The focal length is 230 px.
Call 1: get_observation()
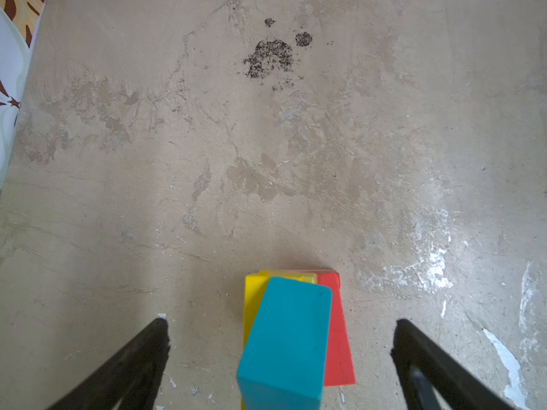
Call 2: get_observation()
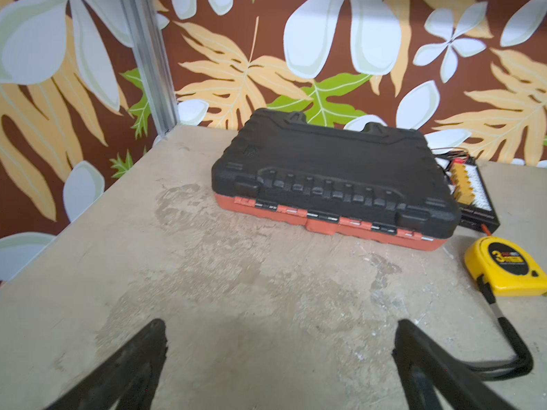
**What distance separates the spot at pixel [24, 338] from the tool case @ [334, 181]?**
around 11 inches

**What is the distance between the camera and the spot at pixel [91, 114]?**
around 13 inches

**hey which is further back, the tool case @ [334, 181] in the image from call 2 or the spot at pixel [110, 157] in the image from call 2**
the spot at pixel [110, 157] in the image from call 2

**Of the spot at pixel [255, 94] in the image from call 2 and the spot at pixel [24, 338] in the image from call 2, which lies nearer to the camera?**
the spot at pixel [24, 338] in the image from call 2

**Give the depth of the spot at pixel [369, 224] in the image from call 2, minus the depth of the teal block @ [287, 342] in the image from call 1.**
6 inches

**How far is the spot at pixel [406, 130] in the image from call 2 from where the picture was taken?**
around 13 inches

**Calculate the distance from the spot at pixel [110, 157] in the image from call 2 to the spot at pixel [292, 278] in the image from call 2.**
around 14 inches

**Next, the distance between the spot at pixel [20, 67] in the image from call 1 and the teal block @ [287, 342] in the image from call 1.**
around 20 inches

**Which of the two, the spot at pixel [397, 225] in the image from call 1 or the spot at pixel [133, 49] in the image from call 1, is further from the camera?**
the spot at pixel [133, 49] in the image from call 1

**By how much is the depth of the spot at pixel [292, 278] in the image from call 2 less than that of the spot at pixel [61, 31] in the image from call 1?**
4 inches

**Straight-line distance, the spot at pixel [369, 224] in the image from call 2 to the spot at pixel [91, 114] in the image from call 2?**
around 16 inches

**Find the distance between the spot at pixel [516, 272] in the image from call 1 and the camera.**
around 7 inches

